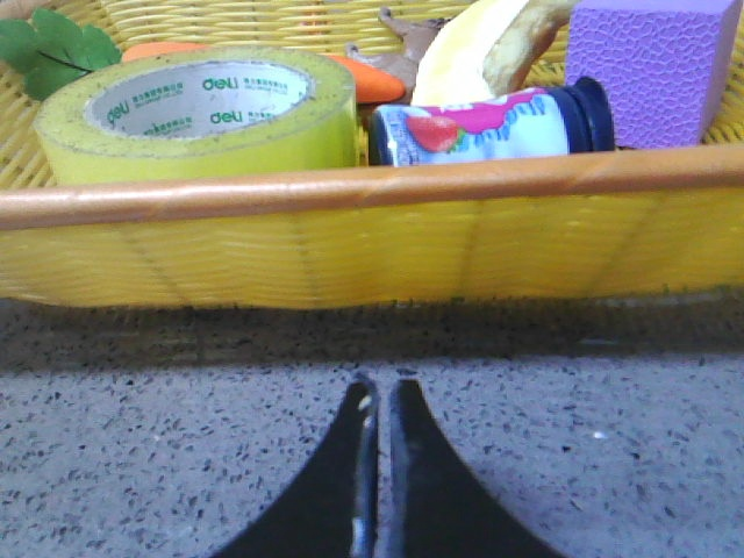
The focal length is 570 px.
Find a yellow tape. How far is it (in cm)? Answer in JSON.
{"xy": [234, 111], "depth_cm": 25.5}
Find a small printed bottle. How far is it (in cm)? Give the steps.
Position in the image: (538, 121)
Opposite edges: (370, 135), (610, 112)
Size in pixels = sqrt((610 - 370)^2 + (135 - 112)^2) = 241 px
Real size: about 8.4 cm
Depth = focal length * real size / size in pixels = 570 * 8.4 / 241 = 19.9 cm
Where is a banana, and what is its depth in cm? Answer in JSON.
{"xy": [479, 58], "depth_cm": 26.3}
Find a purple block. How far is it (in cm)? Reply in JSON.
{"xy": [657, 52], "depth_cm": 23.8}
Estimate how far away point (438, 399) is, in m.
0.17
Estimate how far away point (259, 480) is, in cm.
15.2
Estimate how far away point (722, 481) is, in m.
0.15
